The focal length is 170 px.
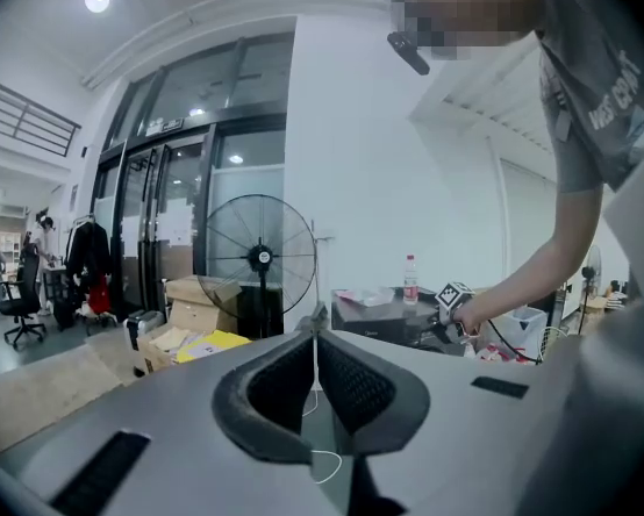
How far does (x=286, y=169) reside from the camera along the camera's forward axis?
1.296 m

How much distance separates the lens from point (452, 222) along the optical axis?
1374mm

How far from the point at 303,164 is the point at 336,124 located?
1.592ft

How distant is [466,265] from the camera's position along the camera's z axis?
1.404m

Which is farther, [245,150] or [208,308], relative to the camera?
[245,150]

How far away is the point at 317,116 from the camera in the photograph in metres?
1.273

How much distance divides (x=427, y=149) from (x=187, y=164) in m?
2.562

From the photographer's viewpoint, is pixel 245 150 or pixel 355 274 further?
pixel 245 150

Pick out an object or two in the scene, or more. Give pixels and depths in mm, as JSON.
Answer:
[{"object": "standing fan", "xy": [257, 258], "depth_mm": 1058}]

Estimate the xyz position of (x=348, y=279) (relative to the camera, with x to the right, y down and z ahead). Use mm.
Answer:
(205, 170, 1368)

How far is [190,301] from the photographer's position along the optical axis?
3.749 feet

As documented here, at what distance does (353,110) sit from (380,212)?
0.980m

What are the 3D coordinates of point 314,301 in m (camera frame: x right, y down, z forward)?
(-0.056, 0.332, 1.316)

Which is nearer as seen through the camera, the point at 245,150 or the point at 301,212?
the point at 301,212

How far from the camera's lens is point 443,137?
4.337ft

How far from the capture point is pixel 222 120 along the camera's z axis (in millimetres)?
1432

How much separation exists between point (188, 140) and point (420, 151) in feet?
8.295

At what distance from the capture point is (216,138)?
1542mm
